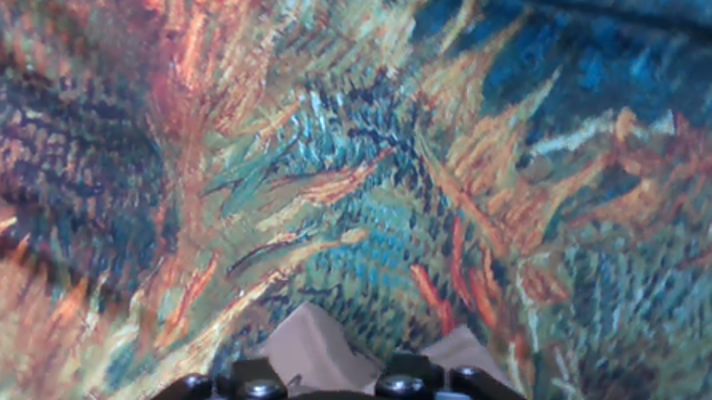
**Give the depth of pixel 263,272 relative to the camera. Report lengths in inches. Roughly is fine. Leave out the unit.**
17

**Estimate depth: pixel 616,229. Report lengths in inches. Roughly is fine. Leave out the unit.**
18

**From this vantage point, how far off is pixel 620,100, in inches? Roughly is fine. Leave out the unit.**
18

